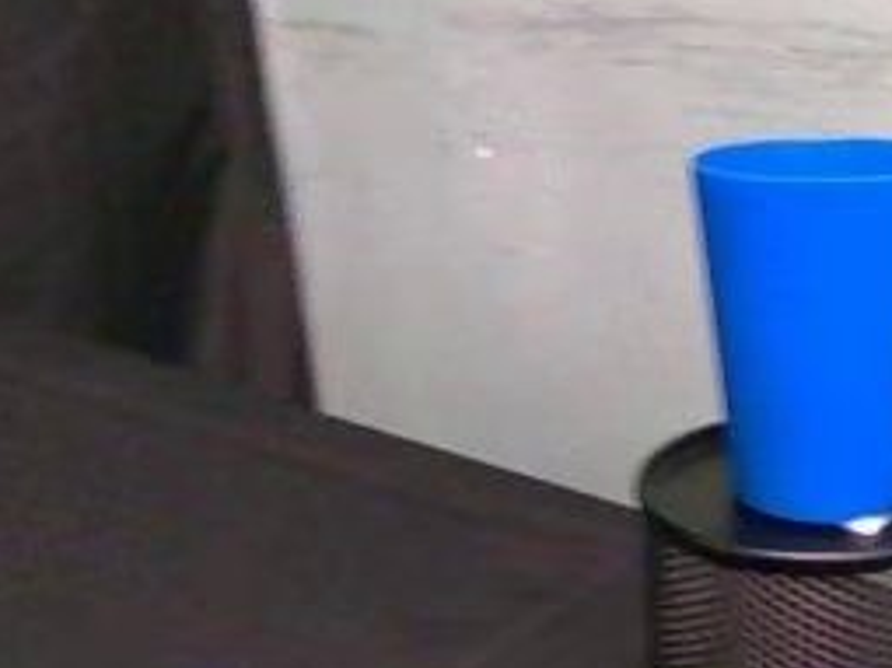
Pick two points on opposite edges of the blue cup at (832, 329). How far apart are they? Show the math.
Actual size: about 9.6 cm
Edges: (832, 138), (832, 522)
Size in the image = 522 - 138 = 384 px
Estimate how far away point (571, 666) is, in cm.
44.2
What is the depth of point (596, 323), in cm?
92.2
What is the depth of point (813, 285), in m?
0.30
